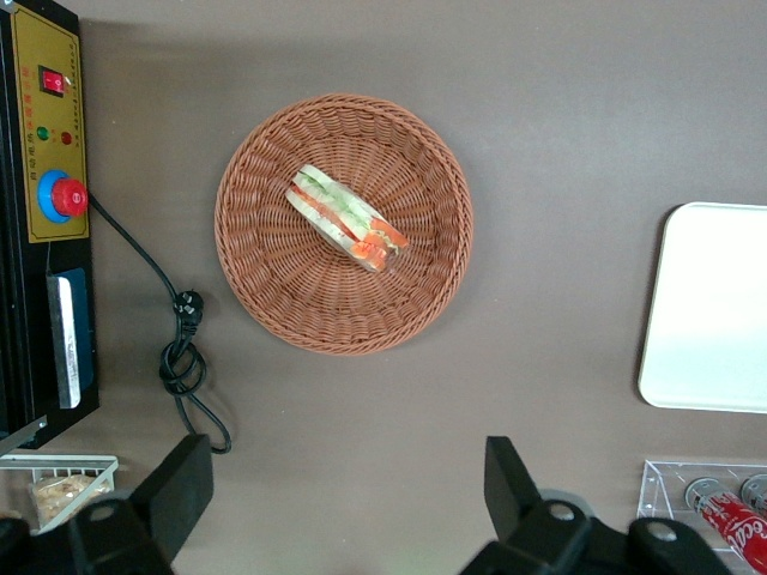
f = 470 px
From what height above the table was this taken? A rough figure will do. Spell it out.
fifty-eight centimetres

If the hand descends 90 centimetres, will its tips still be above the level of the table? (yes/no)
no

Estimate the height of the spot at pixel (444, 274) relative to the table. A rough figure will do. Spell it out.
five centimetres

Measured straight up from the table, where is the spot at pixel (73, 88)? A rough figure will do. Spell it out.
three centimetres

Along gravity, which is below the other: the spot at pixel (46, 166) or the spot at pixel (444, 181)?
the spot at pixel (444, 181)

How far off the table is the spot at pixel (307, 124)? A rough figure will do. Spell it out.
four centimetres

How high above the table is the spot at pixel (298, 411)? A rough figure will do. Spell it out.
zero centimetres

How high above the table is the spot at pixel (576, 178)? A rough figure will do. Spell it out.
zero centimetres

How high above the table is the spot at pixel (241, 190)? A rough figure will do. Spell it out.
four centimetres

